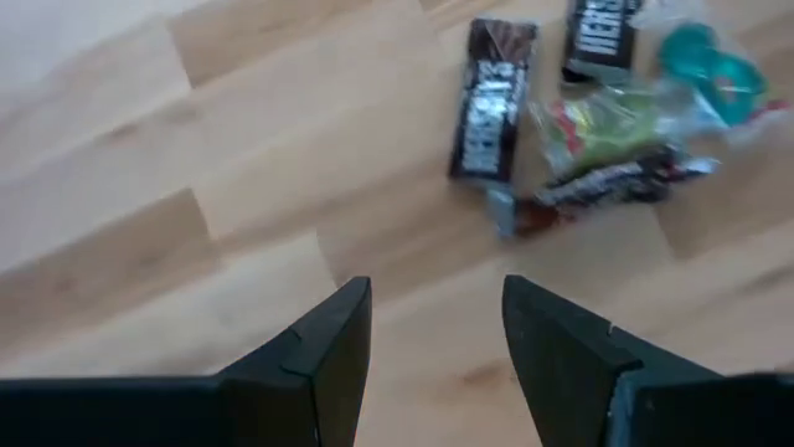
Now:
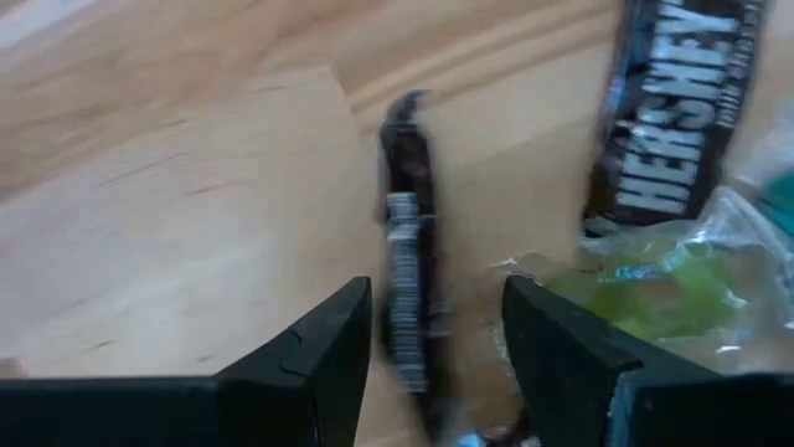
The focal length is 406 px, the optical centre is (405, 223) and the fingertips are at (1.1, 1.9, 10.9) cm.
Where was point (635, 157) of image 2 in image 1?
[586, 25]
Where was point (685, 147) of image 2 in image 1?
[612, 20]
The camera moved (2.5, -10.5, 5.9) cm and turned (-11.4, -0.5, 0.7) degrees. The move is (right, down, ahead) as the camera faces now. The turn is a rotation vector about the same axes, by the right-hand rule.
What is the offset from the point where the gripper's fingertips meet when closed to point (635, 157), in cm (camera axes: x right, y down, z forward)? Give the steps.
Match in image 1: (586, 25)
Lens distortion: small
Without the rotation = (586, 25) rotated by (11.4, 0.5, -0.7) degrees = (611, -91)
Shift in y = -91 - 157 = -248 px
Pixels from centre = -91 - 223 = -314 px
Depth = (focal length * move down - pixels from centre * move ahead) / shift = (406 * (-10.5) - (-314) * 5.9) / (-248) = (-4263 - (-1852.6)) / (-248) = -2410.4 / (-248) = 9.7 cm
Right of the camera = (x - centre x) * depth / focal length = (635 - 405) * 9.7 / 406 = 5.5 cm
Down from the camera = (y - centre y) * depth / focal length = (157 - 223) * 9.7 / 406 = -1.6 cm
Offset = (right, down, depth) - fingertips = (5.5, -1.6, 9.7) - (1.1, 1.9, 10.9) = (4.4, -3.5, -1.2) cm
Would the fingertips close on that exact spot? no
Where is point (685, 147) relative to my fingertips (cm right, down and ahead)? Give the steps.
Match in image 1: (612, 20)
Lens distortion: small
Without the rotation = (612, 20) rotated by (11.4, 0.5, -0.7) degrees = (642, -98)
Shift in y = -98 - 147 = -245 px
Pixels from centre = -98 - 223 = -321 px
Depth = (focal length * move down - pixels from centre * move ahead) / shift = (406 * (-10.5) - (-321) * 5.9) / (-245) = (-4263 - (-1893.9)) / (-245) = -2369.1 / (-245) = 9.7 cm
Right of the camera = (x - centre x) * depth / focal length = (685 - 405) * 9.7 / 406 = 6.7 cm
Down from the camera = (y - centre y) * depth / focal length = (147 - 223) * 9.7 / 406 = -1.8 cm
Offset = (right, down, depth) - fingertips = (6.7, -1.8, 9.7) - (1.1, 1.9, 10.9) = (5.6, -3.7, -1.2) cm
Would the fingertips close on that exact spot? no
